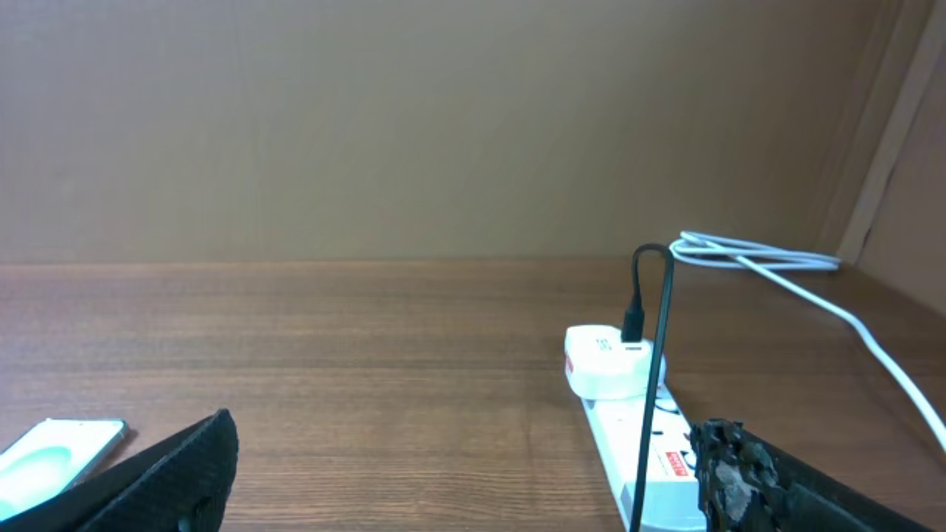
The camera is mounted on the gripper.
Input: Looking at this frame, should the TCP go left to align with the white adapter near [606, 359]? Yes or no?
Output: No
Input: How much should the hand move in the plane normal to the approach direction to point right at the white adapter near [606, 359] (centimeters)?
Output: Right by 9.9 cm; down by 13.6 cm.
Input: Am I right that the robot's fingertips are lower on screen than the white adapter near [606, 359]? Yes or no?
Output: Yes.
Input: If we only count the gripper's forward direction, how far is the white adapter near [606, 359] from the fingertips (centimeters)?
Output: Approximately 21.7 cm.
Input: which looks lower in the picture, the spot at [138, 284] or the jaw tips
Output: The jaw tips.
